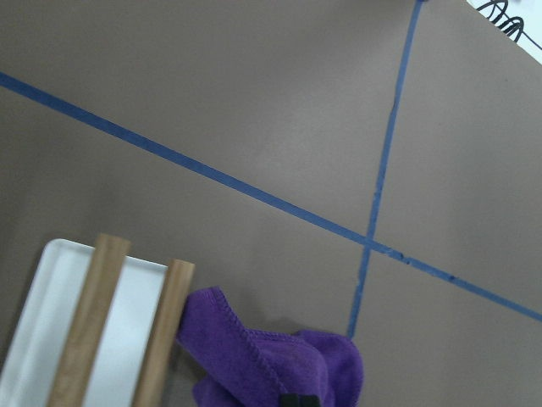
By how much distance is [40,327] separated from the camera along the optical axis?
11.13 inches

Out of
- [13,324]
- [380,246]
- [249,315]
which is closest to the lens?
[13,324]

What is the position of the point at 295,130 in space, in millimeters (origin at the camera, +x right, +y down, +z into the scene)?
(24, -78, 405)

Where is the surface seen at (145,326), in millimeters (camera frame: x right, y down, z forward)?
(-101, 97, 314)

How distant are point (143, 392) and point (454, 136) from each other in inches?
18.50

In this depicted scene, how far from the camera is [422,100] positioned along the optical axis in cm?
49.6

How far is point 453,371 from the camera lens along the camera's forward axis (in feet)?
1.479

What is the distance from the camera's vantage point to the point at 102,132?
1.057 ft

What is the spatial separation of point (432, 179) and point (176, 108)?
316 mm

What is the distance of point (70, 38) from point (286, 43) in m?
0.207

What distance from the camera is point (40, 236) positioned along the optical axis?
0.957ft

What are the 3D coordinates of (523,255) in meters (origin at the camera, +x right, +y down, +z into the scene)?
(0.347, 0.068, 0.540)

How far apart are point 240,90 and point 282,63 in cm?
6.2

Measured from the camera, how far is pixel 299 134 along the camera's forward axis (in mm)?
407

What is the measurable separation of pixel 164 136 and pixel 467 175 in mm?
389

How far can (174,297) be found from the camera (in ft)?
0.748

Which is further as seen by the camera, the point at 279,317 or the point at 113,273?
the point at 279,317

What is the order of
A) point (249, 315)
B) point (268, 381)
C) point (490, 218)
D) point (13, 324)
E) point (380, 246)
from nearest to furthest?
point (268, 381), point (13, 324), point (249, 315), point (380, 246), point (490, 218)

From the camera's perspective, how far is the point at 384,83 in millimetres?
471

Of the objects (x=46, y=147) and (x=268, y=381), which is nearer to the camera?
(x=268, y=381)

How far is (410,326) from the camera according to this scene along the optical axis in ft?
1.421

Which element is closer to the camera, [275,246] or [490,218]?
[275,246]

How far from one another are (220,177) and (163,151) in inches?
2.16
